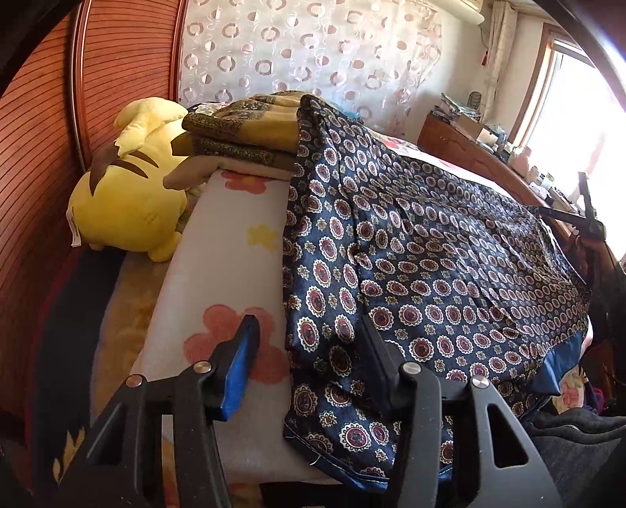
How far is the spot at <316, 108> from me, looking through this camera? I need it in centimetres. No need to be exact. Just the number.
20
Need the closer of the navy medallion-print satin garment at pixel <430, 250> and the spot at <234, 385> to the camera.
spot at <234, 385>
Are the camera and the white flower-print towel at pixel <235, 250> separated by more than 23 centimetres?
No.
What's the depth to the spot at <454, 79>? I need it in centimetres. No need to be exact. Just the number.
152
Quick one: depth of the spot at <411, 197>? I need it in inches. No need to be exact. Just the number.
9
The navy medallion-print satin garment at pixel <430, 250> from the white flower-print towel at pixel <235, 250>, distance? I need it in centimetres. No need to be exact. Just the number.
15
